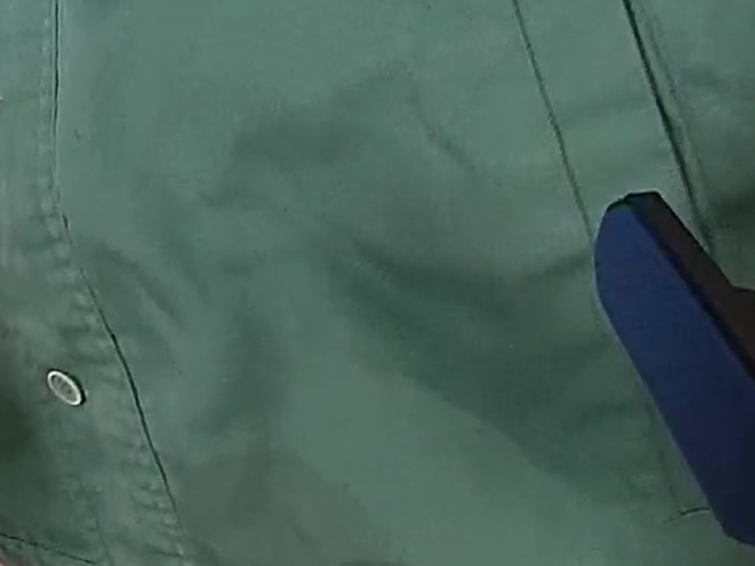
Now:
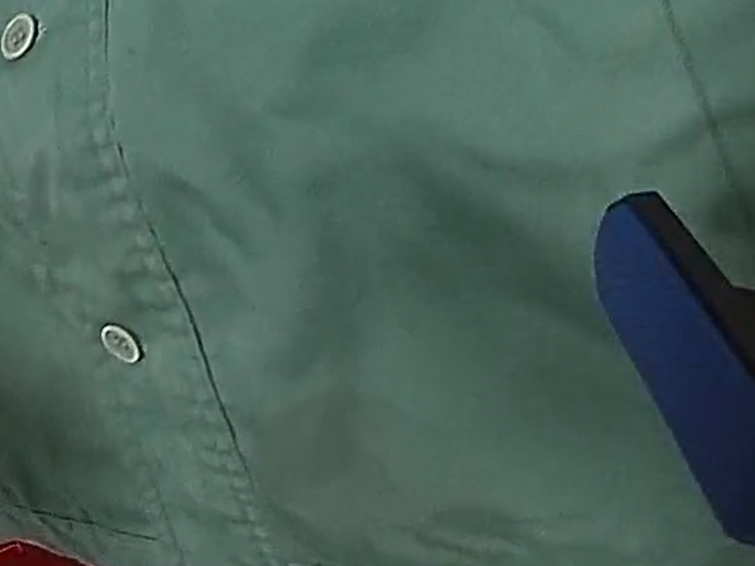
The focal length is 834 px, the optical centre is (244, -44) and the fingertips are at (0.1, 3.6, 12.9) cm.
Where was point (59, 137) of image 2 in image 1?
[9, 203]
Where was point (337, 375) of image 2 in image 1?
[255, 436]
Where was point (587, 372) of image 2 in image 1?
[480, 448]
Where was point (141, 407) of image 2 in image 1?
[83, 446]
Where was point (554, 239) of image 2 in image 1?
[451, 333]
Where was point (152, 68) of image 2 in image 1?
[95, 150]
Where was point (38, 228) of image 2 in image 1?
out of view
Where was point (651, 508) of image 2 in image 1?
out of view
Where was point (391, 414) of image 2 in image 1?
[303, 474]
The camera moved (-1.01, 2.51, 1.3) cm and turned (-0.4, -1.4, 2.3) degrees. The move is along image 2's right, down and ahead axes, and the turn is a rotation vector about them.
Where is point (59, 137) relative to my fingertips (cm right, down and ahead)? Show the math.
Match in image 1: (9, 203)
Lens distortion: too large to triangulate
Estimated depth ≈ 24.5 cm
Right of the camera ≈ -5.6 cm
Down from the camera ≈ 5.5 cm
From the fingertips = (right, down, depth) − fingertips = (-5.6, 5.5, 24.5) − (0.1, 3.6, 12.9) = (-5.7, 1.9, 11.6) cm
Between the fingers? no
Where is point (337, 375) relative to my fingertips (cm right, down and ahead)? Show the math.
Match in image 1: (255, 436)
Lens distortion: too large to triangulate
Estimated depth ≈ 19.4 cm
Right of the camera ≈ 2.4 cm
Down from the camera ≈ 10.8 cm
From the fingertips = (right, down, depth) − fingertips = (2.4, 10.8, 19.4) − (0.1, 3.6, 12.9) = (2.3, 7.2, 6.5) cm
Between the fingers? no
